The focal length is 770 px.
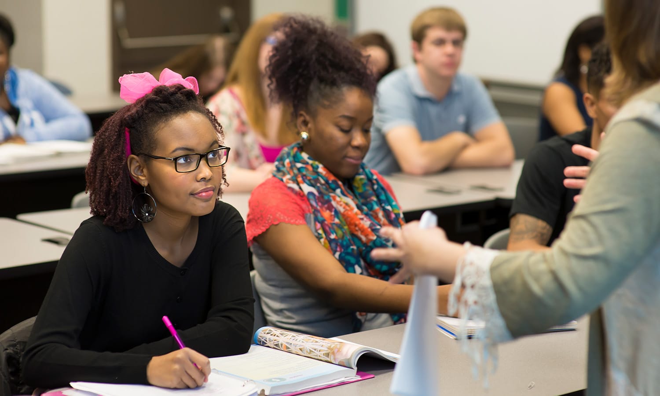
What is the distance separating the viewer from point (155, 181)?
5.26ft

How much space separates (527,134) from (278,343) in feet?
10.1

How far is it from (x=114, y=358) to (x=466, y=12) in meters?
5.14

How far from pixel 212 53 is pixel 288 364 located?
3832mm

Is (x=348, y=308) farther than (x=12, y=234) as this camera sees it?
No

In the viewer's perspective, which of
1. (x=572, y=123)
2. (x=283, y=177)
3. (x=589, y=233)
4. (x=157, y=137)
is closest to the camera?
(x=589, y=233)

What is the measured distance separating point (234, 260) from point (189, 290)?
12cm

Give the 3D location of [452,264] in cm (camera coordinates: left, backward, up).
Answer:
(-16, -103, -9)

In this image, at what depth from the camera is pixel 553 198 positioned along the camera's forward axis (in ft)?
7.32

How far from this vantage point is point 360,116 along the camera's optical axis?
208cm

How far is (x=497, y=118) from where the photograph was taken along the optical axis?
381 cm

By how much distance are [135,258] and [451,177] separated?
217 cm

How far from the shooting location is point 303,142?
213cm

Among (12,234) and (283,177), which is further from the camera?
(12,234)

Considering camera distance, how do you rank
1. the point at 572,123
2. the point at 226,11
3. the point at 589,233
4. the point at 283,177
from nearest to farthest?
the point at 589,233, the point at 283,177, the point at 572,123, the point at 226,11

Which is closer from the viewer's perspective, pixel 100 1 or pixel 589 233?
pixel 589 233

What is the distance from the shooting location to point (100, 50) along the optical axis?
21.5 feet

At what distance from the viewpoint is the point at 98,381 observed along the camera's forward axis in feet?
4.50

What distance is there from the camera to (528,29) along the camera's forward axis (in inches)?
219

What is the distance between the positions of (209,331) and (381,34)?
3.59 metres

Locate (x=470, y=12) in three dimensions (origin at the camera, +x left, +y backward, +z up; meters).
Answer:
(-1.09, -5.99, 1.43)

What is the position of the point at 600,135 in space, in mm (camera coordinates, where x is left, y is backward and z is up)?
(-754, -2152, 173)

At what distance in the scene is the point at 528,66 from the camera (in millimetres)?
5605
